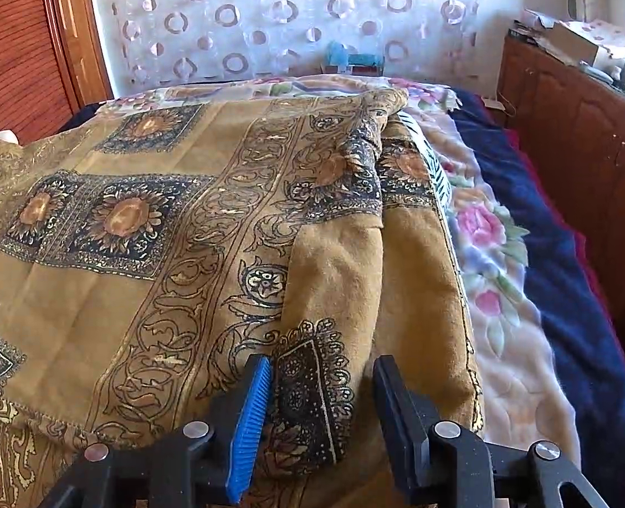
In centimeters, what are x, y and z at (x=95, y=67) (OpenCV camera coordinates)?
(-137.2, -120.6, 162.9)

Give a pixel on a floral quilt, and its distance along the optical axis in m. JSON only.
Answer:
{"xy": [490, 257], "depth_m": 0.545}

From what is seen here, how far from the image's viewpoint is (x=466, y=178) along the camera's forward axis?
0.71 meters

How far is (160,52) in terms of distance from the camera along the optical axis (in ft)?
5.63

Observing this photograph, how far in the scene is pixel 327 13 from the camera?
1553mm

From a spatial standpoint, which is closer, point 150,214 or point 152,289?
point 152,289

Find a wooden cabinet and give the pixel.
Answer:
(618, 179)

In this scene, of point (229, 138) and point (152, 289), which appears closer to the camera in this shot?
point (152, 289)

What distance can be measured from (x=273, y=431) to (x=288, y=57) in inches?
79.99

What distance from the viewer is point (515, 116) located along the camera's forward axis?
5.056 ft

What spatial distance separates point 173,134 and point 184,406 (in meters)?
0.25

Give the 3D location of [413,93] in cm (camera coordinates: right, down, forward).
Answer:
(34.3, -56.5, 107.8)

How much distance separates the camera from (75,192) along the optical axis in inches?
8.89

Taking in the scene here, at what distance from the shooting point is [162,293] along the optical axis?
15.7cm

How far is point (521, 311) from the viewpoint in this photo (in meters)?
0.46

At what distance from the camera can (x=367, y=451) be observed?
9.8 centimetres

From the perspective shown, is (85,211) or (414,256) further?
(85,211)

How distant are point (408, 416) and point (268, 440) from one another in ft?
0.16

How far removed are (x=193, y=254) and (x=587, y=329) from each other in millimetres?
569
